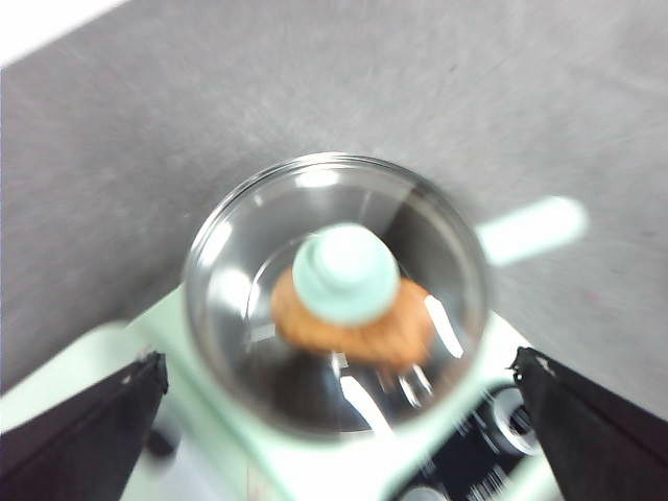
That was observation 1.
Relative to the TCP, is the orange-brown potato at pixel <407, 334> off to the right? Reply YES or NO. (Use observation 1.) YES
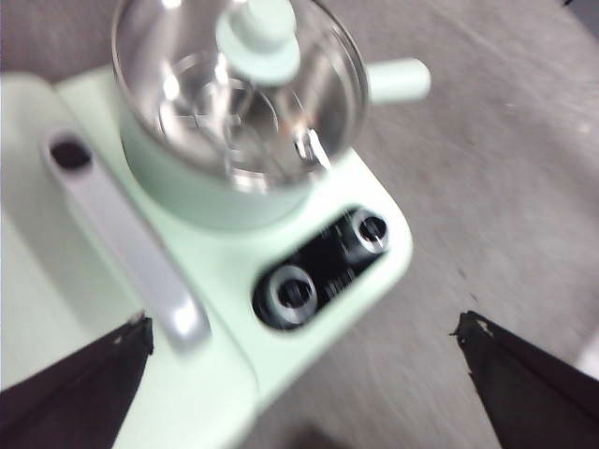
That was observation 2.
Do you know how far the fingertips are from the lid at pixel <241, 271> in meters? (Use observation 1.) 0.149
